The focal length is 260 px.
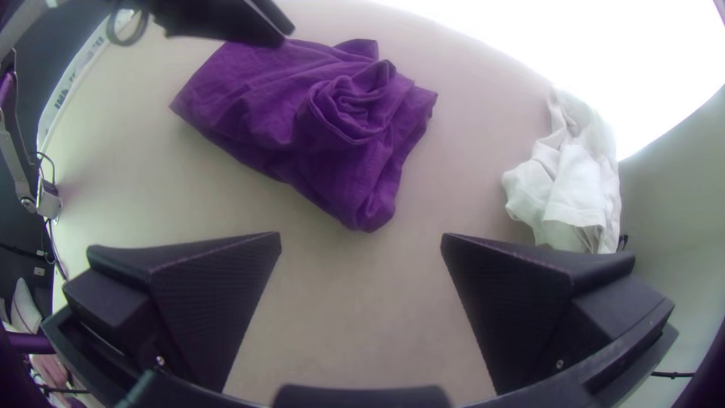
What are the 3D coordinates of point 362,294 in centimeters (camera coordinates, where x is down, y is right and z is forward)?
(12.2, 0.0, 24.2)

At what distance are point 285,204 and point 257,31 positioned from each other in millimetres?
182

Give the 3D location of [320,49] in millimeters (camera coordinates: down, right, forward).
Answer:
(-157, -54, 300)

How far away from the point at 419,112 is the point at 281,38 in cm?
14.8

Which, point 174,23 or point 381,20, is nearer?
point 174,23

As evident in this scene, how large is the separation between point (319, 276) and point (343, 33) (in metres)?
0.342

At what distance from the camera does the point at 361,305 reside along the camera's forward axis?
9.39 inches

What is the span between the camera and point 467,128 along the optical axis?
12.19 inches

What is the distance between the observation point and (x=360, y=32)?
1.196 ft

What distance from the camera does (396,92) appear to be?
0.232 m

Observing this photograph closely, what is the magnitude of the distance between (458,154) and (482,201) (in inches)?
2.47

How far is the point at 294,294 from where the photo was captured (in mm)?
240

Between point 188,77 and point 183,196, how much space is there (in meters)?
0.206

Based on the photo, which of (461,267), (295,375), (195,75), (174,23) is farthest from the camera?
(195,75)

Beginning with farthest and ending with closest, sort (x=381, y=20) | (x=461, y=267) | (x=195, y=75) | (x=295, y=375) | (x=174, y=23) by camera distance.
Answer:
1. (x=381, y=20)
2. (x=195, y=75)
3. (x=295, y=375)
4. (x=174, y=23)
5. (x=461, y=267)

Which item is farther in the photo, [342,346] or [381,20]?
[381,20]

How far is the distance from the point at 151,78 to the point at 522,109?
25.10 inches

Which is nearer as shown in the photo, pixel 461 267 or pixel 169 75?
pixel 461 267

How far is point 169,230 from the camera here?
25.4 cm

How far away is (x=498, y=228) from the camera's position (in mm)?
267

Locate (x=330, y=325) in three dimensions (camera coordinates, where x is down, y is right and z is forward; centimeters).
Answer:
(15.5, -3.3, 23.0)

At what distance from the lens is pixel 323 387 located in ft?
0.667

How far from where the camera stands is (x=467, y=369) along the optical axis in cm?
21.1
